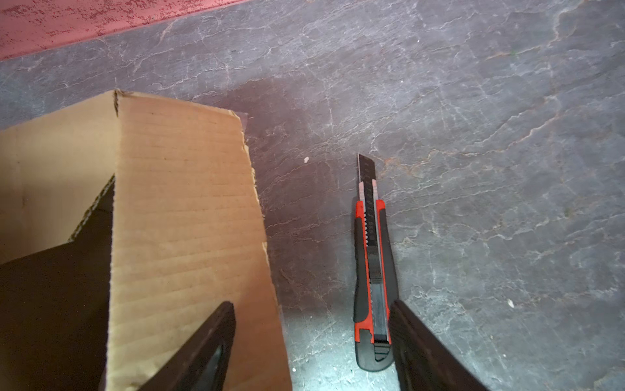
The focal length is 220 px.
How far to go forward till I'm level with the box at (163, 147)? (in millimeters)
48 mm

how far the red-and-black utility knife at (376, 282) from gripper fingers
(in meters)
0.128 m

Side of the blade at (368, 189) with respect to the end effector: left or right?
right

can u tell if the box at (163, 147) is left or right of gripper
left

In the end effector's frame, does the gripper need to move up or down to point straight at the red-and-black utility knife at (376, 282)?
down

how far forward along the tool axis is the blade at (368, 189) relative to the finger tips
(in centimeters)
14.8 cm

